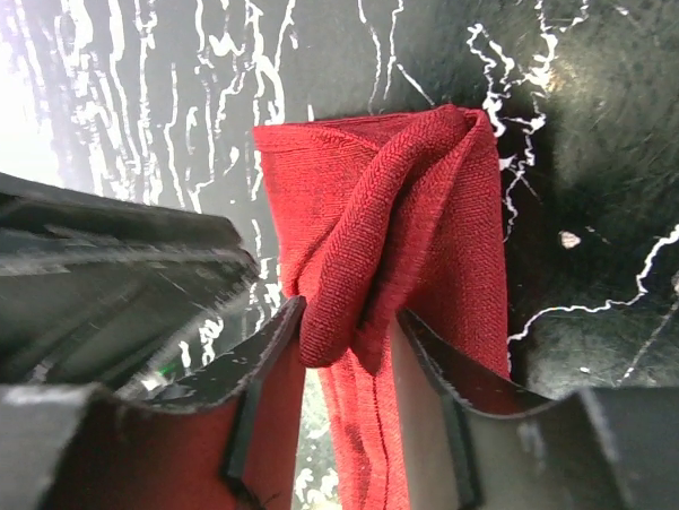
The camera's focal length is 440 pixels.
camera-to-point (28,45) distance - 378 mm.
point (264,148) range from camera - 155 mm.
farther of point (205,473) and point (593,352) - Point (593,352).
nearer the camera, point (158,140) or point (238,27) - Point (238,27).
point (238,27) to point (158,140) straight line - 109 mm.
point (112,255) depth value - 120 mm.
